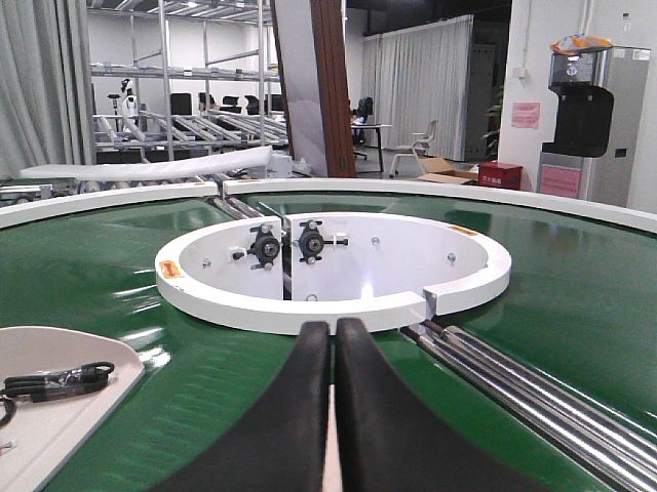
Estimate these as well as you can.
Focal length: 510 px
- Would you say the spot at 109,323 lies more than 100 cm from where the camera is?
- nope
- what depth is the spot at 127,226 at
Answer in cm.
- Roughly 123.4 cm.
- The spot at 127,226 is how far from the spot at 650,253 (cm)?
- Roughly 118.1 cm in a straight line.
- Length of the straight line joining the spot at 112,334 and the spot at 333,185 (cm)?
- Around 117.5 cm, point to point.
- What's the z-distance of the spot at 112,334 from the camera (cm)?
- 68.0 cm, roughly.
